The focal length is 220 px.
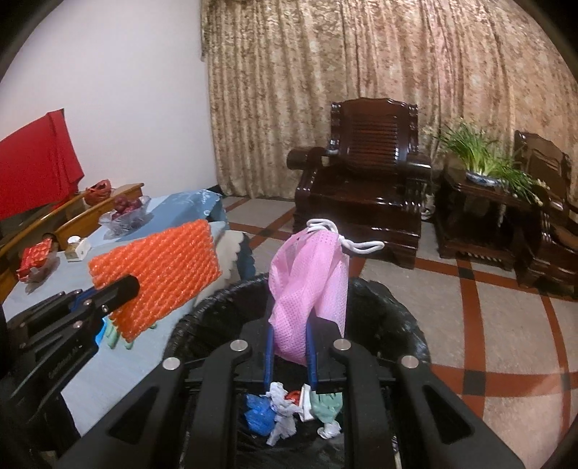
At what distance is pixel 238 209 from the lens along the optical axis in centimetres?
222.3

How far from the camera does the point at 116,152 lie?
1.37 m

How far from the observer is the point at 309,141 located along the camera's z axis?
76.70 inches

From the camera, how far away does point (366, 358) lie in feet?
0.22

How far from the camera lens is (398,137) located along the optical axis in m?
1.36

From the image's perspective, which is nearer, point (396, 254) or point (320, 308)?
point (320, 308)

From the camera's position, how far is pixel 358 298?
31.8 centimetres

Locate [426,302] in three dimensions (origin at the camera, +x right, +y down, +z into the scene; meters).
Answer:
(0.656, 0.274, 0.891)

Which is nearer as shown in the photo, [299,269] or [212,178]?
[299,269]

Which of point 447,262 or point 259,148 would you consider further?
point 259,148

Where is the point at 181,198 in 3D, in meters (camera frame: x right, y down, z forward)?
(-0.540, -0.237, 1.005)

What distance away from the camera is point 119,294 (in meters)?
0.12

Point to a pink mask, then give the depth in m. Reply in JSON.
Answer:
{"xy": [307, 281], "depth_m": 0.105}

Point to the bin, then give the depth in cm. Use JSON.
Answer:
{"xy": [383, 307], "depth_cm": 28.3}

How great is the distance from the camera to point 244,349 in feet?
0.25

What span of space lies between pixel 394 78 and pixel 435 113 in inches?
17.15

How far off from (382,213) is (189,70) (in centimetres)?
255.8

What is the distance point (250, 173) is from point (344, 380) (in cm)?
250.7

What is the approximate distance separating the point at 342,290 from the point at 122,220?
0.87 metres
